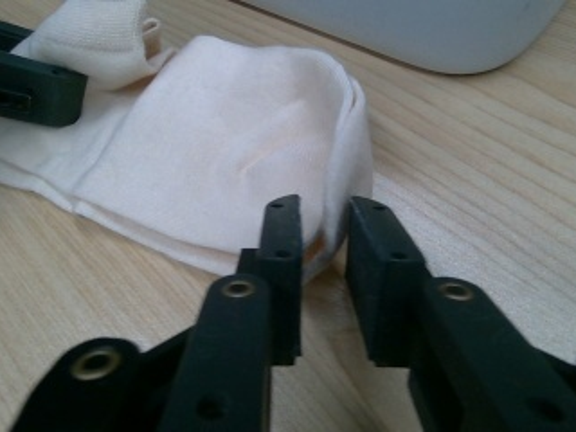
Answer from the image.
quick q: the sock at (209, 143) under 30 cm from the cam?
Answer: Yes.
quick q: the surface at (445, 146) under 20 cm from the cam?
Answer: Yes.
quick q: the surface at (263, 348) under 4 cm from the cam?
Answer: No.
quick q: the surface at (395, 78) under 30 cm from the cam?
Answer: Yes.
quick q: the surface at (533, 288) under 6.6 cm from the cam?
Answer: No.
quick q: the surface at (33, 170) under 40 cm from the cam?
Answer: Yes.
